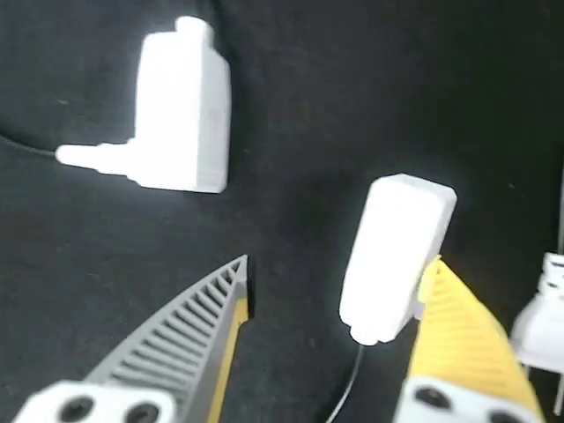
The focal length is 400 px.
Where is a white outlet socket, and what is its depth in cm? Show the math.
Pixel: (392, 256)
Opposite edges: (363, 345), (418, 178)
Size in the image = √((418 − 363)² + (345 − 178)²) = 176 px
Real size ≈ 5.9 cm
Distance = focal length × real size / size in the image = 400 × 5.9 / 176 = 13.4 cm
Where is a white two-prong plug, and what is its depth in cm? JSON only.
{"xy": [544, 309], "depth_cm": 13.5}
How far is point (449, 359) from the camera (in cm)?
9.0
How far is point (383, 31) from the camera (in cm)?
14.4
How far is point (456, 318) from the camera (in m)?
0.103
